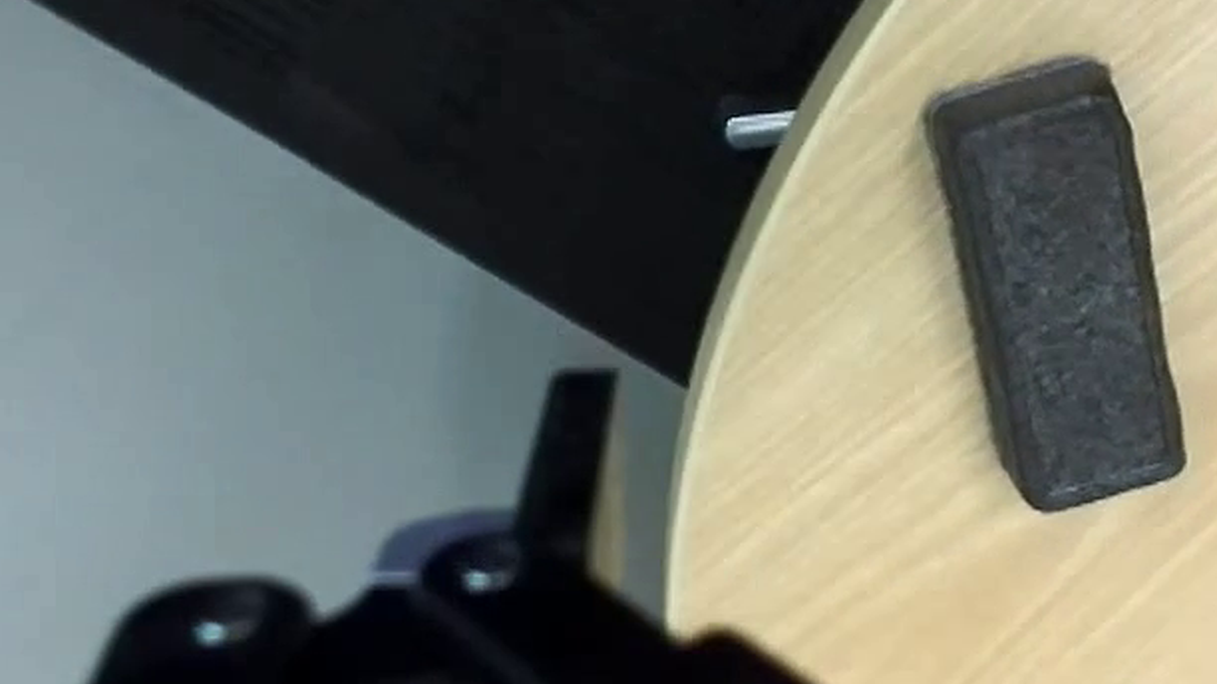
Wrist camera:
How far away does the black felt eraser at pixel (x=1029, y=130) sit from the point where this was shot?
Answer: about 0.381 m
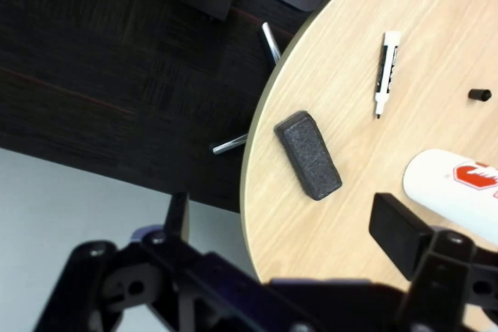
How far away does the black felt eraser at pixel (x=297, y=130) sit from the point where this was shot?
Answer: about 0.452 m
